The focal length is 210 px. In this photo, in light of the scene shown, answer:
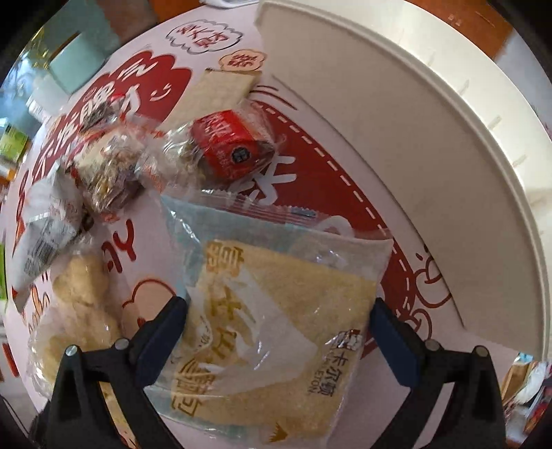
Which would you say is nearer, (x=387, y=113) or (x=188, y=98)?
(x=387, y=113)

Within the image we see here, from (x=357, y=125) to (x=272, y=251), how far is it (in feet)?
0.327

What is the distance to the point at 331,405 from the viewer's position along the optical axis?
80 mm

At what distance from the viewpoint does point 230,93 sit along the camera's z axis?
0.447ft

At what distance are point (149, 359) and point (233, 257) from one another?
57mm

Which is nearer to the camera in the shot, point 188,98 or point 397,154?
point 397,154

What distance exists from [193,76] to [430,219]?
0.249 metres

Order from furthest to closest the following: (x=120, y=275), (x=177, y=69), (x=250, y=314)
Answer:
(x=177, y=69) > (x=120, y=275) > (x=250, y=314)

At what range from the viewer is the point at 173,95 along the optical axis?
0.156m

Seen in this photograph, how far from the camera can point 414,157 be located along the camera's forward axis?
0.096 m

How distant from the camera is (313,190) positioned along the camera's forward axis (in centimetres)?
12.9

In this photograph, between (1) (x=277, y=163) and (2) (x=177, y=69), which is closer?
(1) (x=277, y=163)

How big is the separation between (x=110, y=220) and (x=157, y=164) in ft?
0.177

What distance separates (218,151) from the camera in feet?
0.322

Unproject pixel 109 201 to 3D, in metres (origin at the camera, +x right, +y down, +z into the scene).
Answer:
(-0.113, -0.025, 0.109)

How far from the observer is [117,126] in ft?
0.427

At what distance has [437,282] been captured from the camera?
11.4 centimetres

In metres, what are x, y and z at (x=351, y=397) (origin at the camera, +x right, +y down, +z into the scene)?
(0.049, 0.103, 0.102)

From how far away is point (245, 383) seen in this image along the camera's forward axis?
8.1 centimetres

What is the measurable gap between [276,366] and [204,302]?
0.045m

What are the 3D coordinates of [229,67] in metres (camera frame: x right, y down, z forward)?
(-0.049, -0.176, 0.161)

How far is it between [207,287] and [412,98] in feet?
0.462

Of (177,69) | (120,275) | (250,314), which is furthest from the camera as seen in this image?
(177,69)
